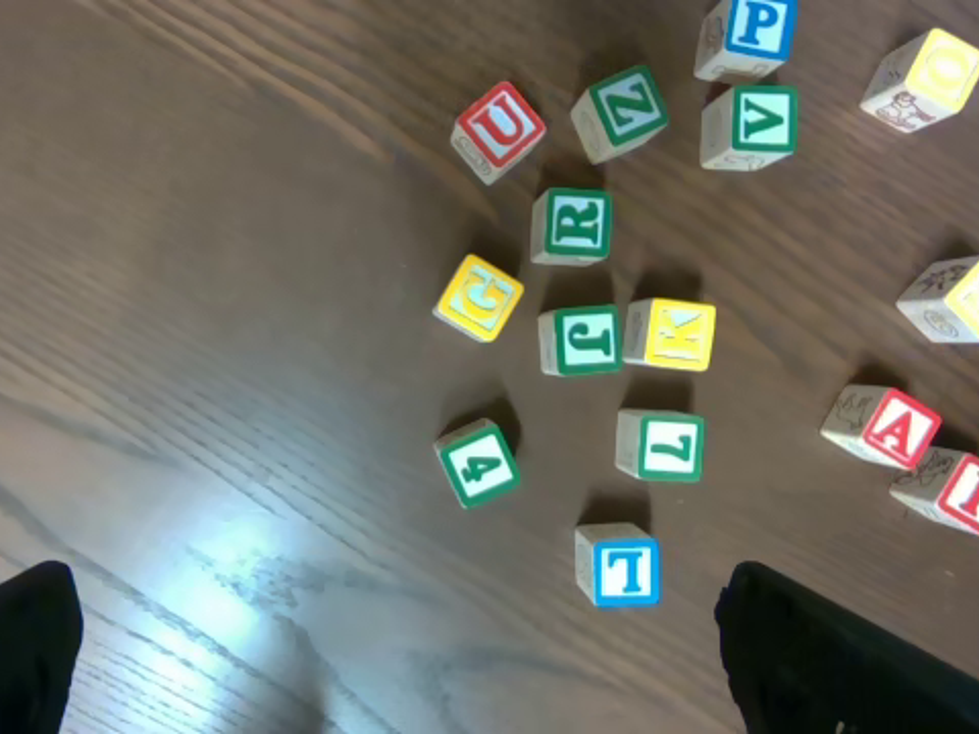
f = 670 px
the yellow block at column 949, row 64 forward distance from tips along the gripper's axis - 25.9 cm
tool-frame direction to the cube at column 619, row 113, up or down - up
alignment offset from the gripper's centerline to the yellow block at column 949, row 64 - right: 25.3 cm, then up: 6.5 cm
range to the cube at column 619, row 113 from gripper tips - 27.0 cm
